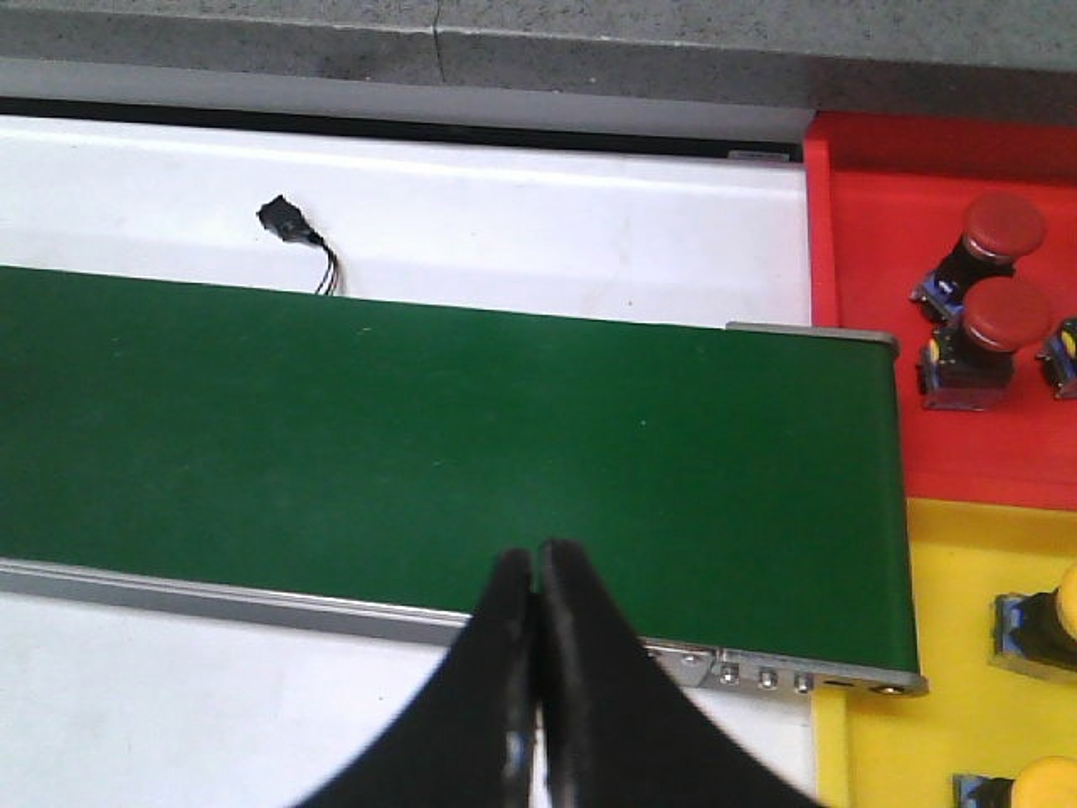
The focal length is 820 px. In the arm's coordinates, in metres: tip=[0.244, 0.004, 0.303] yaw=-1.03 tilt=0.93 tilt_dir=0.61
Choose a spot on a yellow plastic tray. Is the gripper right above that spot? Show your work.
Yellow plastic tray: pixel (988, 719)
Spot straight below the gripper: (609, 797)
Offset right in the picture ≈ 0.163 m
Offset up in the picture ≈ 0.030 m
Picture right, in the arm's axes = (cos(yaw), sin(yaw)) = (cos(-1.03), sin(-1.03)) = (0.515, -0.857)
Picture up, in the arm's axes = (-sin(yaw), cos(yaw)) = (0.857, 0.515)
Move = offset right × picture right + offset up × picture up = 0.163 × (0.515, -0.857) + 0.030 × (0.857, 0.515) = (0.110, -0.124) m
Goal = tip + move = (0.244, 0.004) + (0.110, -0.124) = (0.354, -0.120) m
Distance to move = √(0.110² + (-0.124)²) = 0.166 m
Lined up (within 0.02 m)? 0.166 ≥ 0.02, so no
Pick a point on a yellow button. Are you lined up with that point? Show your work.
Yellow button: pixel (1045, 773)
Spot straight below the gripper: (609, 797)
Offset right in the picture ≈ 0.151 m
Offset up in the picture ≈ 0.000 m
Picture right, in the arm's axes = (cos(yaw), sin(yaw)) = (cos(-1.03), sin(-1.03)) = (0.515, -0.857)
Picture up, in the arm's axes = (-sin(yaw), cos(yaw)) = (0.857, 0.515)
Move = offset right × picture right + offset up × picture up = 0.151 × (0.515, -0.857) + 0.000 × (0.857, 0.515) = (0.078, -0.129) m
Goal = tip + move = (0.244, 0.004) + (0.078, -0.129) = (0.322, -0.125) m
Distance to move = √(0.078² + (-0.129)²) = 0.151 m
Lined up (within 0.02 m)? 0.151 ≥ 0.02, so no
